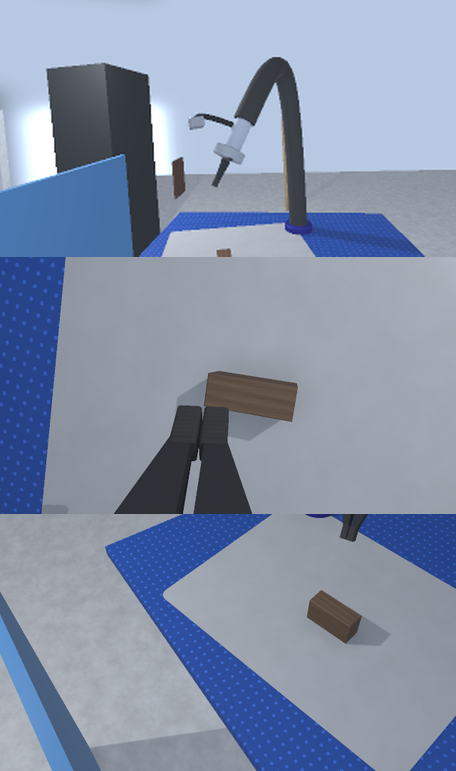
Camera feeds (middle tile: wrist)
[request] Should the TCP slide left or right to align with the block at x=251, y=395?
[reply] right
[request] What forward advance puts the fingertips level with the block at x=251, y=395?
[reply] 144 mm
